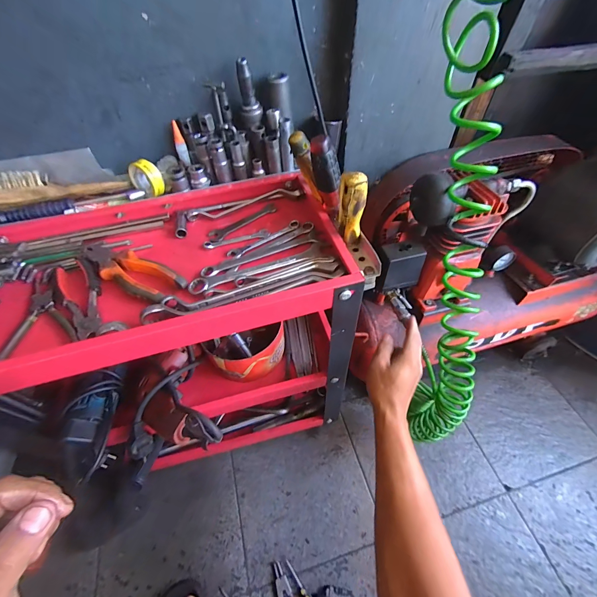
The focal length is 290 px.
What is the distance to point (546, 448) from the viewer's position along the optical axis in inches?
28.00

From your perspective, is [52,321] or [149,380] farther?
[149,380]

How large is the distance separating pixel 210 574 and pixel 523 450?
0.753 metres

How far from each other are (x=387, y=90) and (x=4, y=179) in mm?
596

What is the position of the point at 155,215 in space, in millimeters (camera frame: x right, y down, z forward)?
(-224, -129, 460)

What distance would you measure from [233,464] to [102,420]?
1.247ft

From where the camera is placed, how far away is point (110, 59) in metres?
0.395

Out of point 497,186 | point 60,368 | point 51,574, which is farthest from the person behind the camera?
point 51,574

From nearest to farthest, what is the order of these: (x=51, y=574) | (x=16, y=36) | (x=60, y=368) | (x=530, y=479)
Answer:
(x=60, y=368), (x=16, y=36), (x=51, y=574), (x=530, y=479)

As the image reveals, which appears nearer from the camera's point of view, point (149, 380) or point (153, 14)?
point (153, 14)

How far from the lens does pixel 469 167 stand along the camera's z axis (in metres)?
0.395

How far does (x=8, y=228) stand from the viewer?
424 millimetres

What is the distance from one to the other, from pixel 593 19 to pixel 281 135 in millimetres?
605

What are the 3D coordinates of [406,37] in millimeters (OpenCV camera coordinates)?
(157, -379, 428)

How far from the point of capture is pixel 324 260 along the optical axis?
0.391 m

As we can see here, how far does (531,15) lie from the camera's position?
440 millimetres

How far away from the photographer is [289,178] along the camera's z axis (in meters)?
0.490

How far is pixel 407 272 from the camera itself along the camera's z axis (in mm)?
551

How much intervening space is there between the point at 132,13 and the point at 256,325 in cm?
41.9

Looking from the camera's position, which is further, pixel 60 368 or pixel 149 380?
pixel 149 380

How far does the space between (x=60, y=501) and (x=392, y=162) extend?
0.655 meters

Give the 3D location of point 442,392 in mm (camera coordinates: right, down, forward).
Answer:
(270, 175, 549)

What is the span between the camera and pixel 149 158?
0.485 metres
